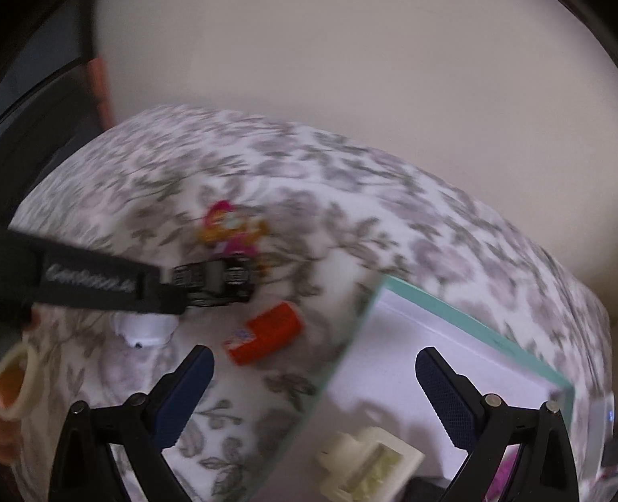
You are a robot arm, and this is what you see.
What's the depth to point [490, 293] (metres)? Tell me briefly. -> The depth of point [490, 293] is 0.193m.
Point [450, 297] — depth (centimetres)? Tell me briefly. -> From the viewpoint of this photo, point [450, 297] is 18.9cm away.
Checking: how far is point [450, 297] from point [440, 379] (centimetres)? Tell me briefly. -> Measured point to point, point [450, 297] and point [440, 379] are 13.5cm apart.
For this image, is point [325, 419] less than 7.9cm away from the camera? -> No.
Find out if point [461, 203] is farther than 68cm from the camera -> No.
